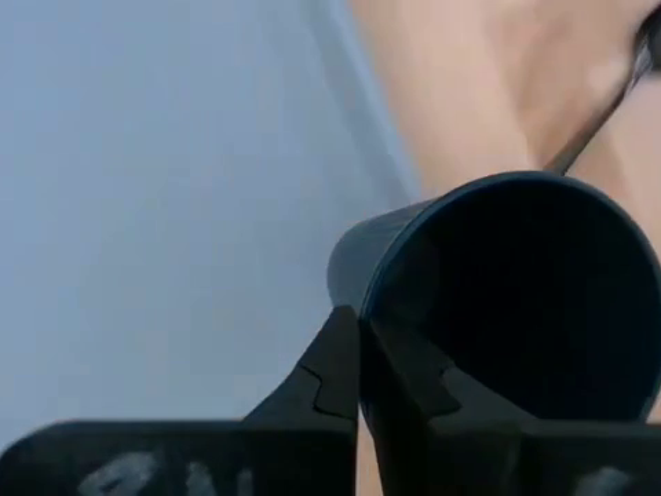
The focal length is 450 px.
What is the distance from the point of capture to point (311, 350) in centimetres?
7.7

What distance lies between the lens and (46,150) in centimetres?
24.7

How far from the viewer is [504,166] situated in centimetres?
26.3

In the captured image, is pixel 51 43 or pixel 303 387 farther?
pixel 51 43

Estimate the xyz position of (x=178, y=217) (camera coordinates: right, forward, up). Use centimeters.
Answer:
(-8.7, 25.3, 1.8)

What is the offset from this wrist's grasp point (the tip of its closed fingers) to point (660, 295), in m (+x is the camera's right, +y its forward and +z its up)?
(0.072, 0.001, 0.007)

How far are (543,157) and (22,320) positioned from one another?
0.316m

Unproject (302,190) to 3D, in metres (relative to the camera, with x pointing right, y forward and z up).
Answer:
(-0.016, 0.256, 0.032)

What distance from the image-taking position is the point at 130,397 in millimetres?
259

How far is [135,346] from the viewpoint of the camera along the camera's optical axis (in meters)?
0.257

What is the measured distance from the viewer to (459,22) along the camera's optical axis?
254 mm

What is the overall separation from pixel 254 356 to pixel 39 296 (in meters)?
0.128

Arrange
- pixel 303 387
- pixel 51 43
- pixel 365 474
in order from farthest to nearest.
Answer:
1. pixel 365 474
2. pixel 51 43
3. pixel 303 387

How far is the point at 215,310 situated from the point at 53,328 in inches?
3.71

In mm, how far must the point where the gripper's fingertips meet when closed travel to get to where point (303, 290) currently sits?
153

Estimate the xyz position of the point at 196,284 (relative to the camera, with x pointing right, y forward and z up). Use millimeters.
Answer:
(-77, 256, -21)

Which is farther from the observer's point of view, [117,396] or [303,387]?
[117,396]

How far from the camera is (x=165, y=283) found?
255mm

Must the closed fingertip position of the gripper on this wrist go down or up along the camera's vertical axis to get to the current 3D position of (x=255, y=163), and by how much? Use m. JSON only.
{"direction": "up", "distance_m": 0.066}

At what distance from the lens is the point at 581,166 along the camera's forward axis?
266 mm

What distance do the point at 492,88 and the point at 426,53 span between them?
43mm

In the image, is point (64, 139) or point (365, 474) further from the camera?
point (365, 474)

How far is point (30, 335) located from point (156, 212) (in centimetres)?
10.2

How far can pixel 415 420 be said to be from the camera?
0.065 m

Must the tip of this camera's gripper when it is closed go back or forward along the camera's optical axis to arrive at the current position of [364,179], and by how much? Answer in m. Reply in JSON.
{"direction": "forward", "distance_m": 0.147}

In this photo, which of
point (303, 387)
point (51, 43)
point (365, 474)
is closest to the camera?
point (303, 387)

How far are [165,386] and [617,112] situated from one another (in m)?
0.309
